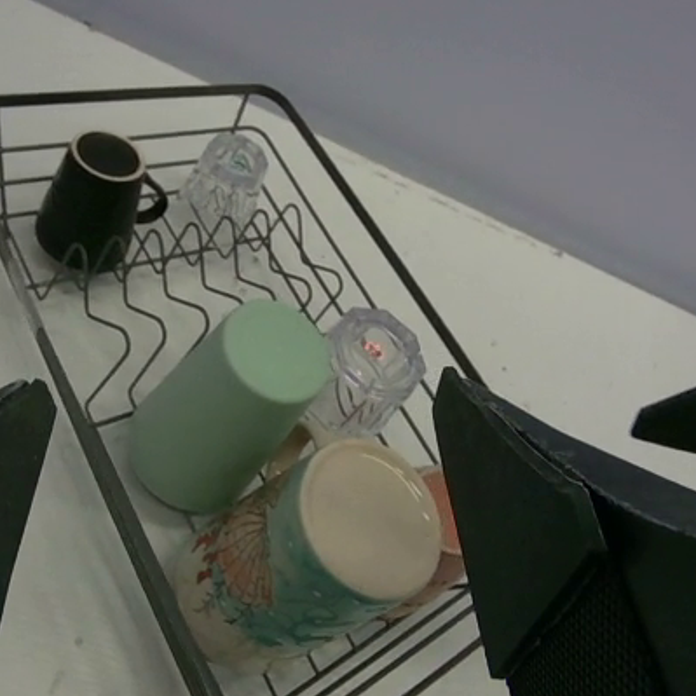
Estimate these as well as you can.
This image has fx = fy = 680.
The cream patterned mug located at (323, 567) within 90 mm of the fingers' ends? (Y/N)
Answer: N.
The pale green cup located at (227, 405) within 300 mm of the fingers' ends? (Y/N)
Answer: Y.
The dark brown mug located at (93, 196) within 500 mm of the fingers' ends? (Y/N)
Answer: Y.
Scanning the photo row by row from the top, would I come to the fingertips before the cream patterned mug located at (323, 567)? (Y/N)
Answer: Y.
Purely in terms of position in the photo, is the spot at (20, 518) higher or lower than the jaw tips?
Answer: Lower.
